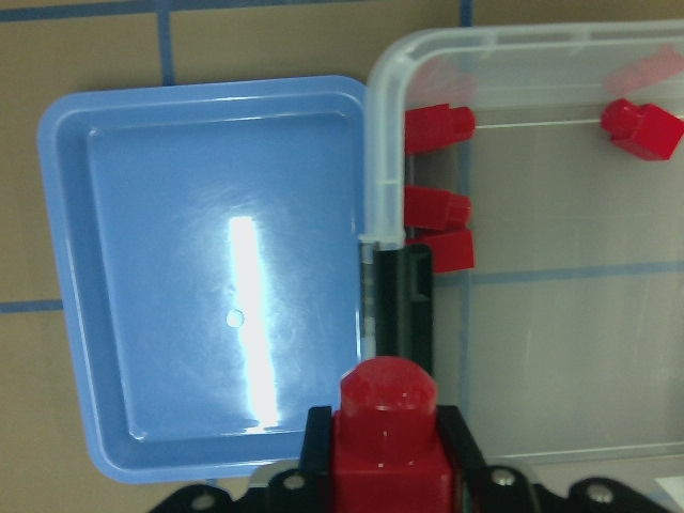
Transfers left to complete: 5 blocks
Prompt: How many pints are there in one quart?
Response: Two pints

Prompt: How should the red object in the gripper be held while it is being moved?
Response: Firmly, without excessive squeezing

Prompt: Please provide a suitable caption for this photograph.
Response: A gripper holds a red piece near an empty blue tray and a clear container with more red pieces.

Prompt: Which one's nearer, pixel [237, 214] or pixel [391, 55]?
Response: pixel [391, 55]

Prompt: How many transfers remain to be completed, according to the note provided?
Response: 5 blocks

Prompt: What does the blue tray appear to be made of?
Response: The blue tray appears to be made of smooth, glossy plastic.

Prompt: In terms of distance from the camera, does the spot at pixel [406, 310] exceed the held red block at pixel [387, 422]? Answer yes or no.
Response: yes

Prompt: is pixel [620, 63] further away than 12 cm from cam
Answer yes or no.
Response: yes

